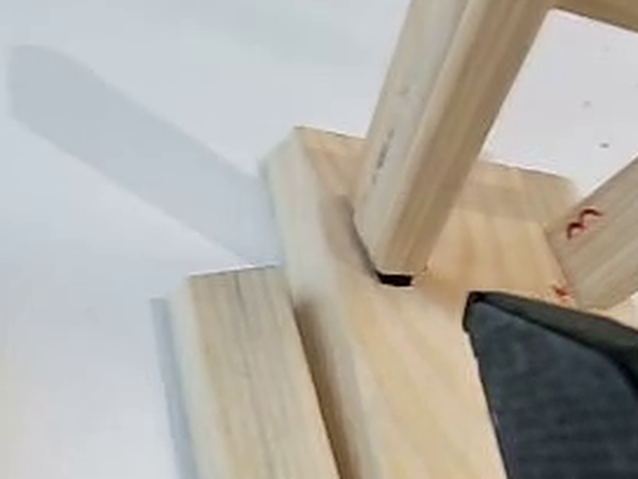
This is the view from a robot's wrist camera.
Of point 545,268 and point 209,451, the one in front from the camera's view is point 209,451.
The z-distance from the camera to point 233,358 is 20.2 centimetres.
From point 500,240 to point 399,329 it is 7.0 centimetres.
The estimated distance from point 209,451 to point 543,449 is 12.4 centimetres.
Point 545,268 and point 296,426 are 12.7 centimetres apart.
